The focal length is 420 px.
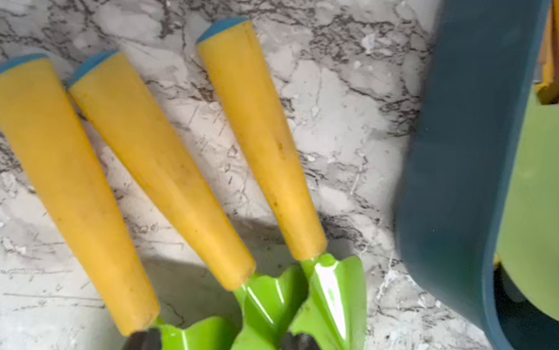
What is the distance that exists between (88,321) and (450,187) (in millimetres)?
172

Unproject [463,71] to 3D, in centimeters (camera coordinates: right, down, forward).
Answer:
(8.9, -4.9, 22.0)

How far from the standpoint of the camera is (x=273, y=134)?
0.581 ft

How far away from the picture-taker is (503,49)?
19.9 centimetres

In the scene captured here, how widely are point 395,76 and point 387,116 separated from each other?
21mm

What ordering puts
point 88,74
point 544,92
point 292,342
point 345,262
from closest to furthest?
1. point 292,342
2. point 88,74
3. point 345,262
4. point 544,92

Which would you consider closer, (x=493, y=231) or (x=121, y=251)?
(x=121, y=251)

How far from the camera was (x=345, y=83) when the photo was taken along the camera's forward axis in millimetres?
225

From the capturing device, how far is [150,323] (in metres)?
0.16

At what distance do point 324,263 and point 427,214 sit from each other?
60 millimetres

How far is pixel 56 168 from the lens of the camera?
0.14 meters

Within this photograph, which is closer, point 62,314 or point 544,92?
point 62,314

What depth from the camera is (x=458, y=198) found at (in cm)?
20.9

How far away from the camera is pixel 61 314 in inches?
6.84

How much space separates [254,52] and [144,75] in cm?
4.8

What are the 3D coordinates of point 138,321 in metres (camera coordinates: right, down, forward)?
(-0.053, 0.049, 0.158)

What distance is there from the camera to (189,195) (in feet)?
0.53

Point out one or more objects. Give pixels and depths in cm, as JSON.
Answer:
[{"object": "dark teal storage box", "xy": [460, 121], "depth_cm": 21.6}]
